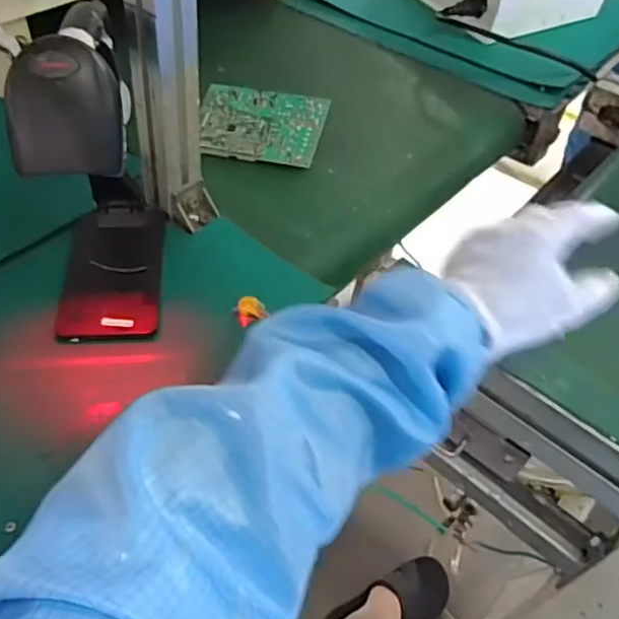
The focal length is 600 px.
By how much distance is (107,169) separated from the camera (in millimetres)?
368

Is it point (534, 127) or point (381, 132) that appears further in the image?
point (534, 127)

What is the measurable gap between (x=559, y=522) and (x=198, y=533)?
1.186 ft

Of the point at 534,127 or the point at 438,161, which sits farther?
the point at 534,127

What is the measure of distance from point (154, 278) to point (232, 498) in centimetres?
26.3

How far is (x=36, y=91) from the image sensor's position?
0.334m

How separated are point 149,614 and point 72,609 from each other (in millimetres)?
29

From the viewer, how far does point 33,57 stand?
1.042ft

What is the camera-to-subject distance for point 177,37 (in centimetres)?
43.9

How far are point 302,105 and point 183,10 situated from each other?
0.770 ft

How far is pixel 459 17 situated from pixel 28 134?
652mm

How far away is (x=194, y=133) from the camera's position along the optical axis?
0.512 meters

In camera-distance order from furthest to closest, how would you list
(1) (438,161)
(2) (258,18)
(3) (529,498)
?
(2) (258,18) > (1) (438,161) > (3) (529,498)

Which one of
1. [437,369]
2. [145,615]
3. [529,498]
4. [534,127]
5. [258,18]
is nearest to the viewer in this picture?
[145,615]

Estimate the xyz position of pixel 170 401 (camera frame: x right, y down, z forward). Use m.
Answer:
(-0.070, 0.046, 0.295)

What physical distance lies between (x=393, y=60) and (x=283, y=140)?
260mm

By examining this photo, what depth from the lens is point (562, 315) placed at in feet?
1.241

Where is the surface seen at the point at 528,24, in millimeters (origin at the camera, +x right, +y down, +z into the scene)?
(282, -372, 800)

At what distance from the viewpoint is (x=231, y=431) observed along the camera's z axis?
0.288 metres

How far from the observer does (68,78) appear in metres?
0.334

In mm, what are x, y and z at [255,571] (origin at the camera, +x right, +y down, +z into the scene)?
(-27, 124, 286)

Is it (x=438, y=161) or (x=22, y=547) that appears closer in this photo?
(x=22, y=547)

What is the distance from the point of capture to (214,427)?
0.289 meters
